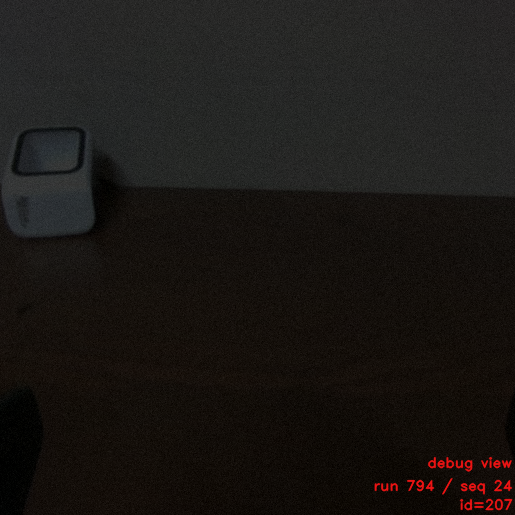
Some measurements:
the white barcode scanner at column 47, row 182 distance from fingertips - 44.7 cm.
